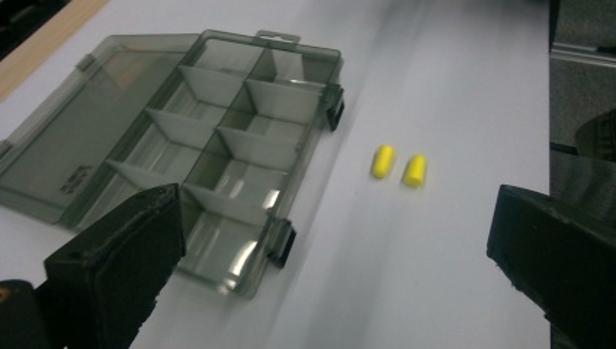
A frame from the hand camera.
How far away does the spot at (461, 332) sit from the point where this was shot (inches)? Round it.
7
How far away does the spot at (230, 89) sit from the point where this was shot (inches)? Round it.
10
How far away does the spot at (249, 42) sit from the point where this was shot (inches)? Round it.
11
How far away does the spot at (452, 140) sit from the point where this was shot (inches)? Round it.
10
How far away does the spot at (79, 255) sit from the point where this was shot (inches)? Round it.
2
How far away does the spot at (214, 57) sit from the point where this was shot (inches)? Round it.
12
